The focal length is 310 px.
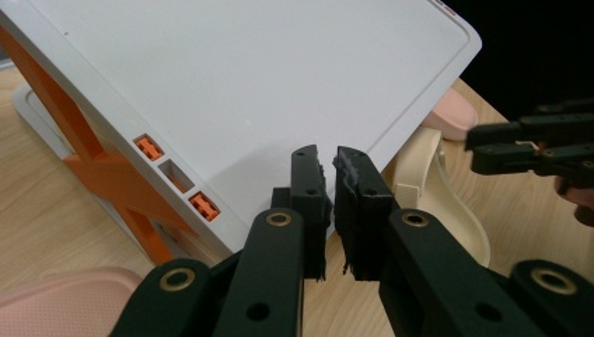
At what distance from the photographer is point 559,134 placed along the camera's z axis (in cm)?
24.5

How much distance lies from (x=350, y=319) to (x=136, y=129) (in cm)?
24.1

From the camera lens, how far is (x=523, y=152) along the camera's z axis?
0.221 m

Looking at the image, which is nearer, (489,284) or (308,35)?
(489,284)

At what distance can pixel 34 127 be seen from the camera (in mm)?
247

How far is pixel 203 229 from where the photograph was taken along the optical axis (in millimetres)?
95

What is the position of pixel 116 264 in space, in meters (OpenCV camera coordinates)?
(-0.135, 0.072, 0.227)

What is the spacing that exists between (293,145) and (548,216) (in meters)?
0.470

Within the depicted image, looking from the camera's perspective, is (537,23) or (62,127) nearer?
(62,127)

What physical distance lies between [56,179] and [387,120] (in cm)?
25.7

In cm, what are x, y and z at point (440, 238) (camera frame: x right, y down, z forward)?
(3.1, 1.5, 6.5)

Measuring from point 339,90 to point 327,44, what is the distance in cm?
3.2

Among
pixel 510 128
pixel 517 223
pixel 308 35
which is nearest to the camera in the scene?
pixel 308 35

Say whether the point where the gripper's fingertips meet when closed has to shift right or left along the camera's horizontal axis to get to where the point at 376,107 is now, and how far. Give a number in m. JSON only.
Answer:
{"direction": "right", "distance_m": 0.029}

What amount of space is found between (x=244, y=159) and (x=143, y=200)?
0.056m

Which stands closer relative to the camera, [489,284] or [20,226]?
[489,284]

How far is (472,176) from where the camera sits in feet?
1.351

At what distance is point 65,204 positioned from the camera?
235 millimetres

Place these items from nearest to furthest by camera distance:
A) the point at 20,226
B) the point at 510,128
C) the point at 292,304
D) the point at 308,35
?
the point at 292,304
the point at 308,35
the point at 20,226
the point at 510,128

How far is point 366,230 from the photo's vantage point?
7.9cm

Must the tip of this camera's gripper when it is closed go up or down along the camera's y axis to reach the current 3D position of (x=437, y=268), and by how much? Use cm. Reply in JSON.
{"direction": "down", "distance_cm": 1.7}

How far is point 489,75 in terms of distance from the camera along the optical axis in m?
0.699

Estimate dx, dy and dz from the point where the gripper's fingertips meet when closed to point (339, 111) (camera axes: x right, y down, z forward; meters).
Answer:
(0.010, -0.028, 0.027)

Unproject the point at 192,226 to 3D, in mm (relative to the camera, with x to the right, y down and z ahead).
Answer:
(-34, 19, 100)

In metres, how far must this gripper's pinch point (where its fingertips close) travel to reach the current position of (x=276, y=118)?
0.032

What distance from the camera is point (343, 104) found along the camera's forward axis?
142 millimetres
